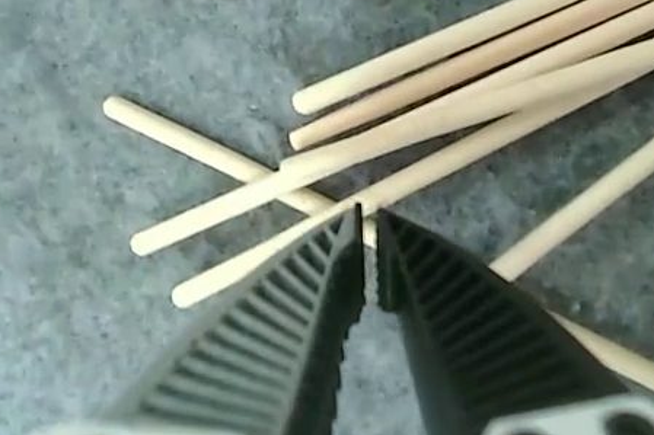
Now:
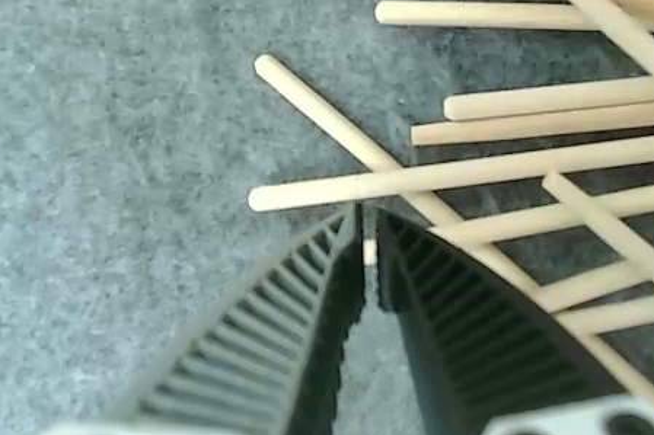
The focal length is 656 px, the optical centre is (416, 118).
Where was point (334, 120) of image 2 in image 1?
[195, 142]
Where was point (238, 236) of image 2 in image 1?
[141, 274]
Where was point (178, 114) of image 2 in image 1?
[52, 175]
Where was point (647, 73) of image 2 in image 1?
[477, 17]
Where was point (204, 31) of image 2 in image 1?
[50, 90]
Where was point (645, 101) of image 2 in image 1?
[478, 46]
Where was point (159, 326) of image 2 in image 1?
[94, 376]
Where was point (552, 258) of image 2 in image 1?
[437, 217]
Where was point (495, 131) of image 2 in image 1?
[347, 113]
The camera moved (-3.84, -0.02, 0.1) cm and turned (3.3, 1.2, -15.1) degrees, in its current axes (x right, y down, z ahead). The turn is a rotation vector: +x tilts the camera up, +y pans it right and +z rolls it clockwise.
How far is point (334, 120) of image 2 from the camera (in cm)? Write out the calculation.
Match in image 1: (195, 142)
Lens distortion: small
Corrected for the turn = (195, 142) rotated by (-3.3, -1.2, 15.1) degrees = (176, 119)
Shift in x = 176 - 334 = -158 px
Pixels from centre = 176 - 416 = -240 px
Depth = (focal length * move right - pixels from centre * move ahead) / shift = (656 * (-3.84) - (-240) * 0.1) / (-158) = (-2519.04 - (-24)) / (-158) = -2495.04 / (-158) = 15.8 cm
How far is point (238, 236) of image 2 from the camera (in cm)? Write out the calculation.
Match in image 1: (141, 274)
Lens distortion: small
Corrected for the turn = (141, 274) rotated by (-3.3, -1.2, 15.1) degrees = (84, 235)
Shift in x = 84 - 238 = -154 px
Pixels from centre = 84 - 416 = -332 px
Depth = (focal length * move right - pixels from centre * move ahead) / shift = (656 * (-3.84) - (-332) * 0.1) / (-154) = (-2519.04 - (-33.2)) / (-154) = -2485.84 / (-154) = 16.1 cm
